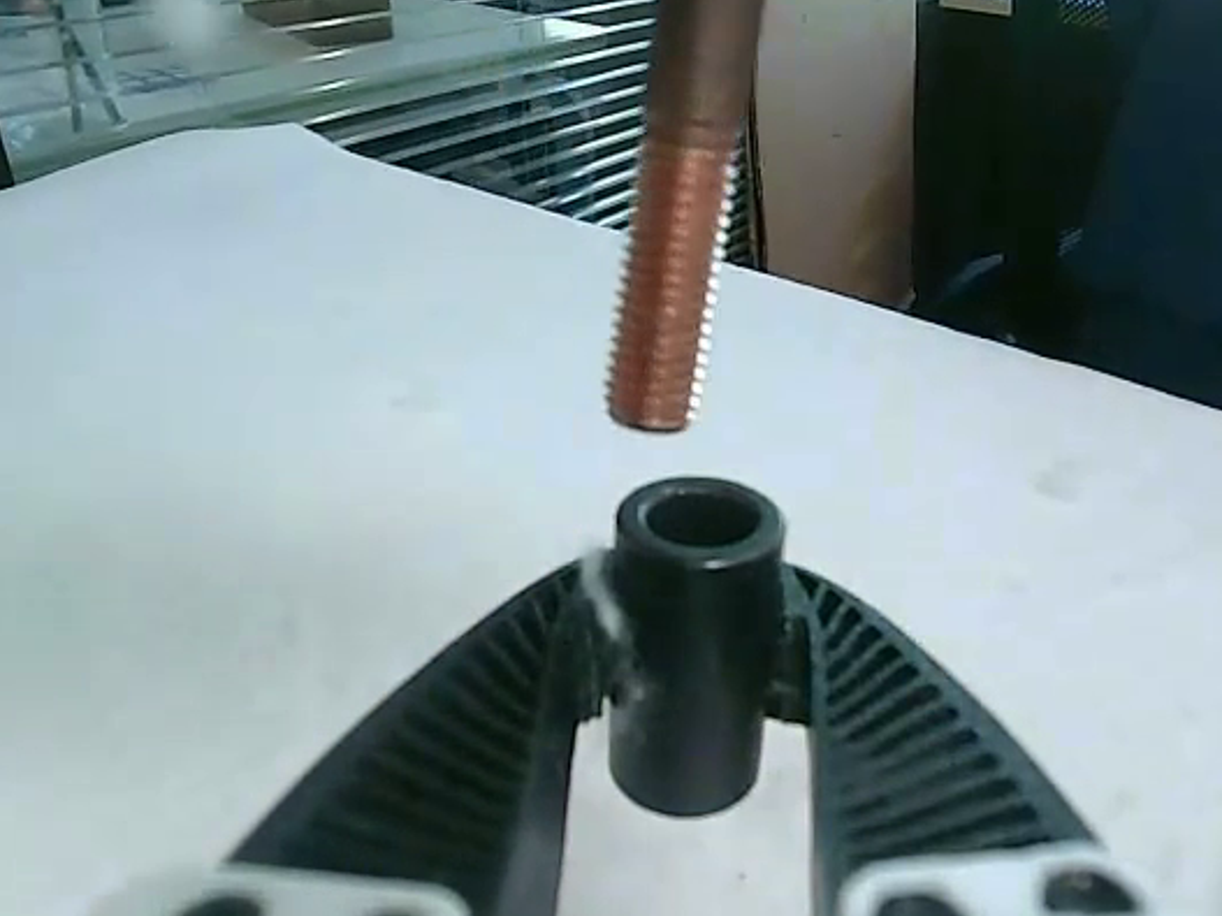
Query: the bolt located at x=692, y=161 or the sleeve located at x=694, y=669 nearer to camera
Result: the bolt
